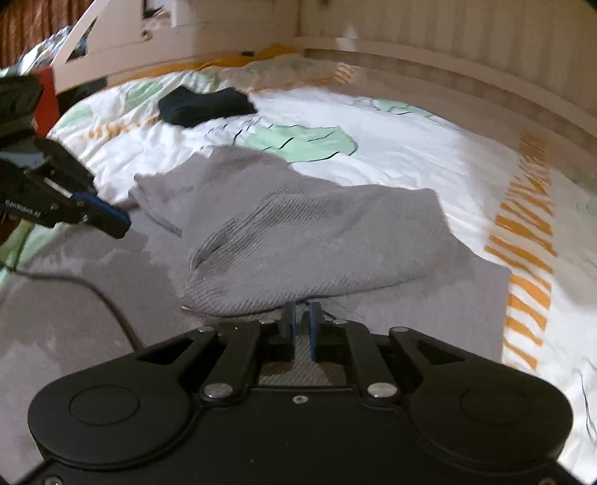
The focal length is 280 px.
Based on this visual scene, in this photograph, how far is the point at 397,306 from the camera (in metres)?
0.189

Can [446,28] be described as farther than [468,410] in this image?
Yes

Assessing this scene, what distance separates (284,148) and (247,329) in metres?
0.425

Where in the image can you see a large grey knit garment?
(298,231)

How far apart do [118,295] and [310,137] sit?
457 millimetres

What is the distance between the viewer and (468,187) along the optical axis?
375 millimetres

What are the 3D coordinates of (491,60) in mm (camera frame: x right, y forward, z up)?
(707, 687, 692)

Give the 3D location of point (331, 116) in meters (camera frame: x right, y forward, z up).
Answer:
(0.070, 0.620, 0.311)

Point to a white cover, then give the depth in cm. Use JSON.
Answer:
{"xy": [410, 149], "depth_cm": 49.1}

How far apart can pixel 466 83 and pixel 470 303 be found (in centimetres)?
104.3

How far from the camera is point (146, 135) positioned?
520 mm

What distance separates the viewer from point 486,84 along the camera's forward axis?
747 mm

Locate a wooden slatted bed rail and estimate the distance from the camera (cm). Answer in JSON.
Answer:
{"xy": [447, 67], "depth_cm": 80.9}

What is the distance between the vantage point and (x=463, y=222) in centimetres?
30.3

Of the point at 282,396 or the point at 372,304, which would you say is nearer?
the point at 282,396

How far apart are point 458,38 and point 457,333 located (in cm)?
114.7

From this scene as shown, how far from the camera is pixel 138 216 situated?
0.891 feet

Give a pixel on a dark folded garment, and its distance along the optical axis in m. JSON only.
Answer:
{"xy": [205, 104], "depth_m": 0.577}

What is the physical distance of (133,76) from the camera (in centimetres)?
78.8

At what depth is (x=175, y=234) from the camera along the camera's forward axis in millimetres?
249

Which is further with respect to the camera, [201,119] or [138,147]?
[201,119]
